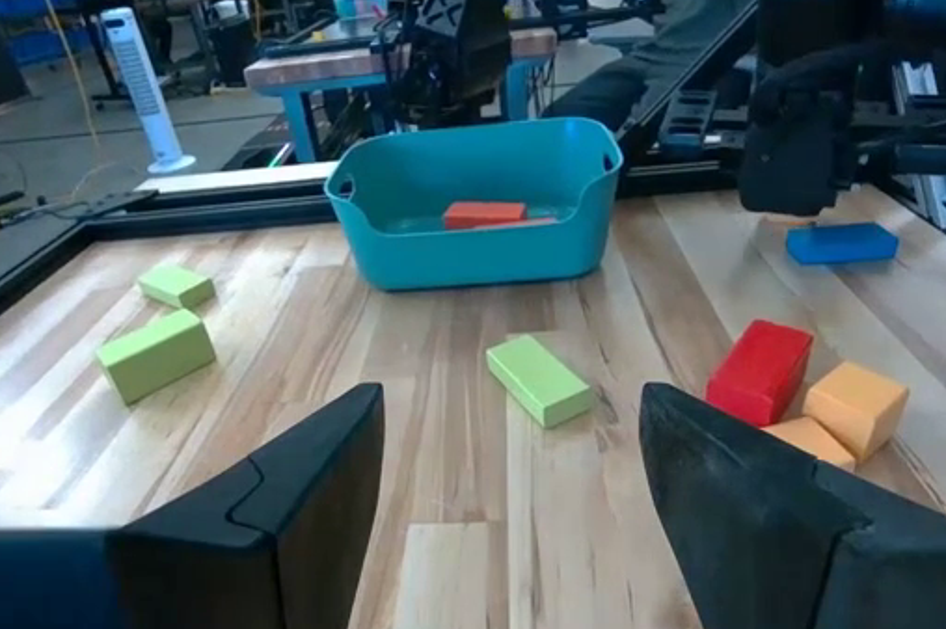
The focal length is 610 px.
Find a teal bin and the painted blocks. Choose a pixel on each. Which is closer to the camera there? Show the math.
Teal bin: pixel (472, 257), depth: about 41.3 cm
Painted blocks: pixel (542, 378), depth: about 31.9 cm
Compare the depths: 31.9 < 41.3
Closer: painted blocks
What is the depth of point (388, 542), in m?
0.26
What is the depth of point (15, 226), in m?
3.11
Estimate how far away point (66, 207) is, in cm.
310.8
